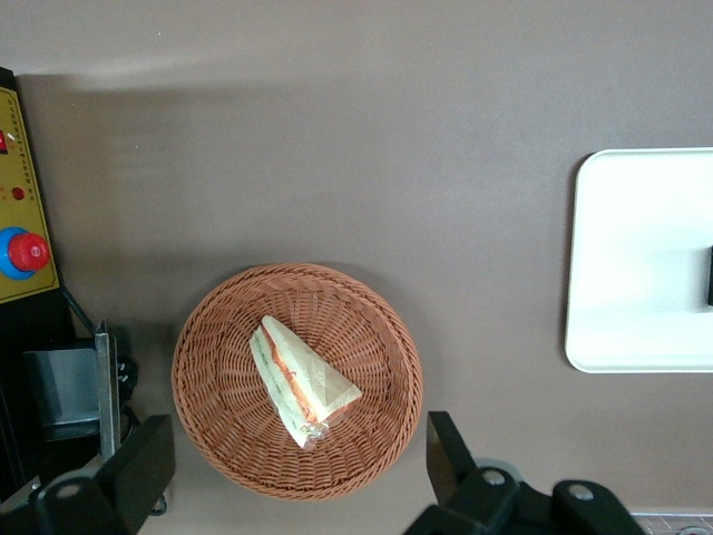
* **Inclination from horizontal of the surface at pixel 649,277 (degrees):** 0 deg
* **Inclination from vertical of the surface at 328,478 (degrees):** 37 deg
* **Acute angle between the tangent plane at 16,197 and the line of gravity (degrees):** 4 deg
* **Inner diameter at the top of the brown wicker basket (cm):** 27.5 cm
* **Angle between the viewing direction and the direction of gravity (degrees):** 9 deg
